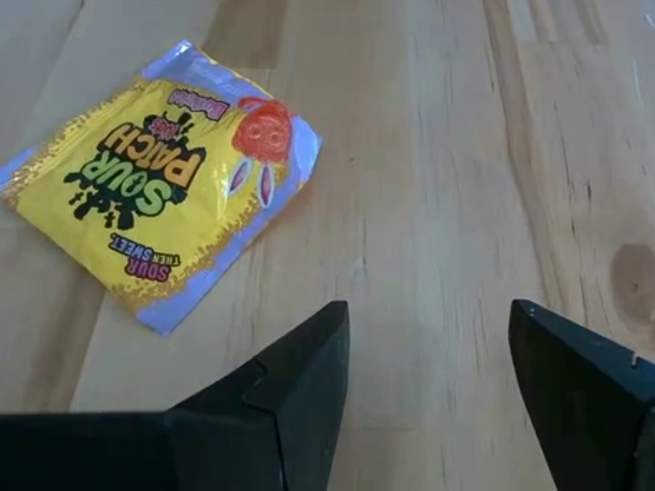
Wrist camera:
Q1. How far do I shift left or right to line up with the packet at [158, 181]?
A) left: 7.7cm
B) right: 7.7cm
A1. A)

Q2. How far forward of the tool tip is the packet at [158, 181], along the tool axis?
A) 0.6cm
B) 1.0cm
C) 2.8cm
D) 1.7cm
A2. C)

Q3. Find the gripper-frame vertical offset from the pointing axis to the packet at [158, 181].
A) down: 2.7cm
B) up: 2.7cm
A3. B)

